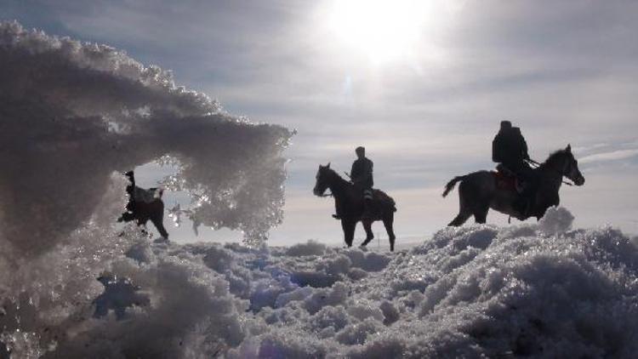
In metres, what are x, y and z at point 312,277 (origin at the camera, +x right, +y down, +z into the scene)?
(-0.09, 1.32, 7.34)

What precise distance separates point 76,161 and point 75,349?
89 centimetres

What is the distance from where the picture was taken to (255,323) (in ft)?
10.8

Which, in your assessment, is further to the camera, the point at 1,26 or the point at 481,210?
the point at 481,210

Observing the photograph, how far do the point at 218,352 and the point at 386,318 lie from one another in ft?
6.07

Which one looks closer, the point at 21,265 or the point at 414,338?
the point at 21,265

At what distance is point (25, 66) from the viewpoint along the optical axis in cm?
254

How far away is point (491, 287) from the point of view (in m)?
3.24

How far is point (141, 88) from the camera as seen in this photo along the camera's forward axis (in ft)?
8.89

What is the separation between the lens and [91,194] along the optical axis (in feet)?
8.16

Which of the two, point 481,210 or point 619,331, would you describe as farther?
point 481,210

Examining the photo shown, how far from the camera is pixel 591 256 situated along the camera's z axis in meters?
3.35

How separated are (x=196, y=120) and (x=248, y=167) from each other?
1.19ft

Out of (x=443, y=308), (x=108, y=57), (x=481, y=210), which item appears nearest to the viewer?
(x=108, y=57)

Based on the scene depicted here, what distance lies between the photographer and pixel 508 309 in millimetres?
2904

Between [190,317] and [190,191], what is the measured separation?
0.65m

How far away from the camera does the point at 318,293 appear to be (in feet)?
16.5

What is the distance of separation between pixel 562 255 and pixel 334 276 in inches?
184

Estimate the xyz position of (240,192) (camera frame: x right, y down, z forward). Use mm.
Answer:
(-383, 64, 2670)

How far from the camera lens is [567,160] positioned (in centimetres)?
1397

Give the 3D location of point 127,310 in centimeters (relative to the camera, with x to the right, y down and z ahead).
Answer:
(-99, 68, 284)

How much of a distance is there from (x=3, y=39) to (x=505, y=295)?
2.86 metres

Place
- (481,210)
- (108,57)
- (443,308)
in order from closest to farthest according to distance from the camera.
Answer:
(108,57) → (443,308) → (481,210)
